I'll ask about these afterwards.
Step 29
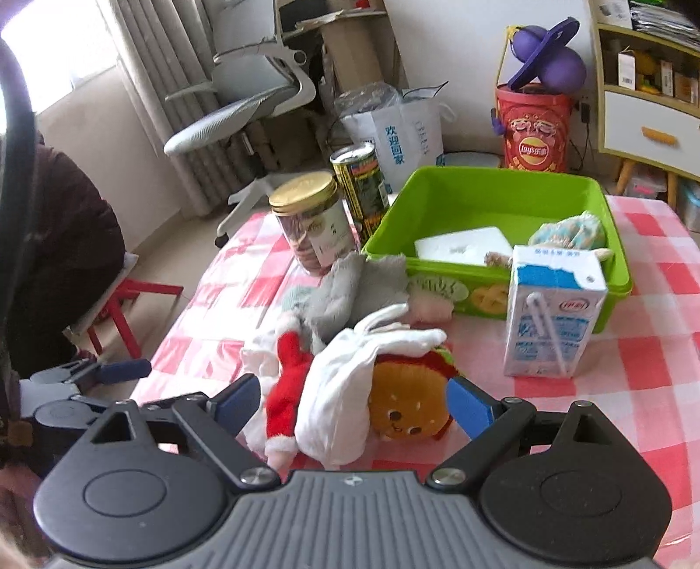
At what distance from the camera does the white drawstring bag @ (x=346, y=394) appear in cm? 17.8 cm
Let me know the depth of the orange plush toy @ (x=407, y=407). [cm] 19.7 cm
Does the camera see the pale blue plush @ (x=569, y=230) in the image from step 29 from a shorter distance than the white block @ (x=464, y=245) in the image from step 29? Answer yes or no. yes
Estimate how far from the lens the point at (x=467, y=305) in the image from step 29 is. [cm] 28.7 cm
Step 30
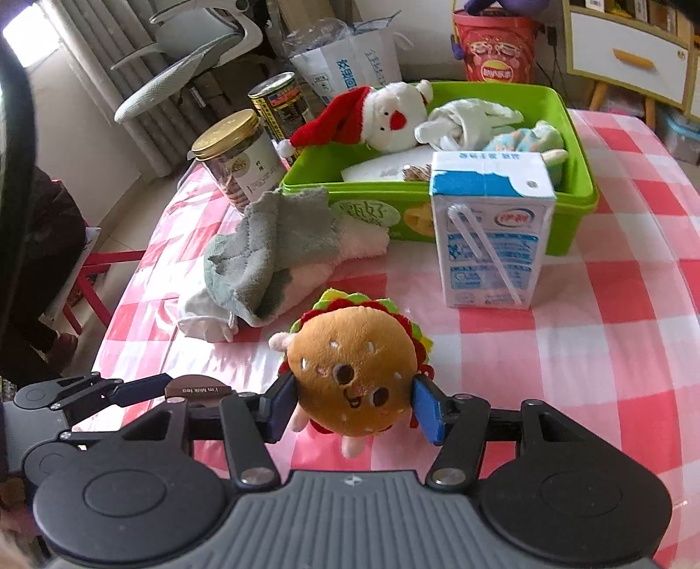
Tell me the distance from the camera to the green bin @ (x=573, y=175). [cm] 20.1 cm
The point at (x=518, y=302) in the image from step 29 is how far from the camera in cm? 18.4 cm
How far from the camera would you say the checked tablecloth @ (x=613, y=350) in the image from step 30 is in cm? 16.6 cm
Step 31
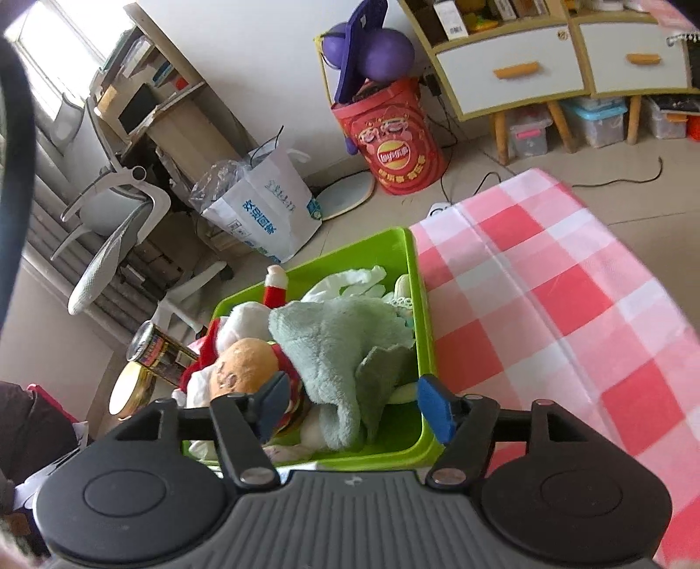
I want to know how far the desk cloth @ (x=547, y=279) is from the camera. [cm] 24.5 cm
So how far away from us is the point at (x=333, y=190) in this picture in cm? 121.2 cm
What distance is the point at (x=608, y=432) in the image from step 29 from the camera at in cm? 6.3 cm
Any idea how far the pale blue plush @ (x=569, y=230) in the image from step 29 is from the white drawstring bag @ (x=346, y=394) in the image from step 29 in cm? 25.7 cm
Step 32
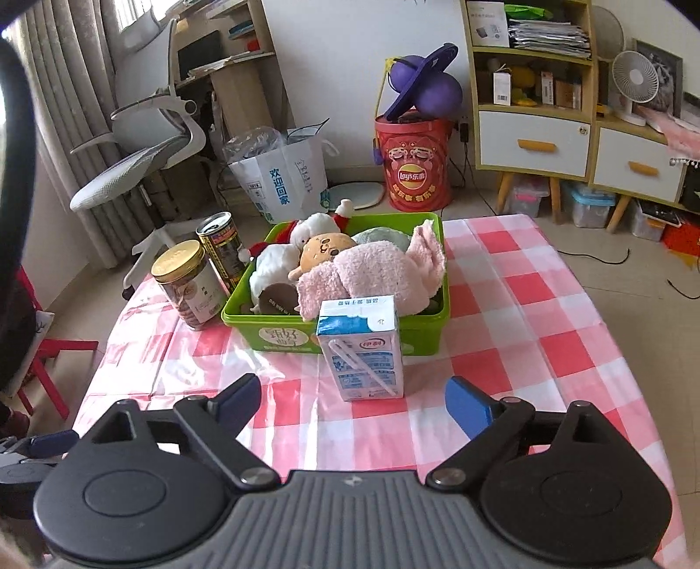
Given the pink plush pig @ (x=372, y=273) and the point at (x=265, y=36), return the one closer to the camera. the pink plush pig @ (x=372, y=273)
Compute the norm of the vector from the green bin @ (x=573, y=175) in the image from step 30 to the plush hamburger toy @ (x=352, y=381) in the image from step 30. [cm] 23.4 cm
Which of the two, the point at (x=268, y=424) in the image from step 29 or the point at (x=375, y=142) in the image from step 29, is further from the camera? the point at (x=375, y=142) in the image from step 29
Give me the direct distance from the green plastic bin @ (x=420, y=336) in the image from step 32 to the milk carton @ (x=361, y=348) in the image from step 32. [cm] 8.3 cm
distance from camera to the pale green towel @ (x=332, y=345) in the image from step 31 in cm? 19.9 cm
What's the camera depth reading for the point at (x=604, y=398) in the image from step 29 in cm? 19.5 cm
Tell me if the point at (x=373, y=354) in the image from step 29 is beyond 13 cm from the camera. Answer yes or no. yes
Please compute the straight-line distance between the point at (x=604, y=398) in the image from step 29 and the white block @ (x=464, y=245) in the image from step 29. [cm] 20.4 cm
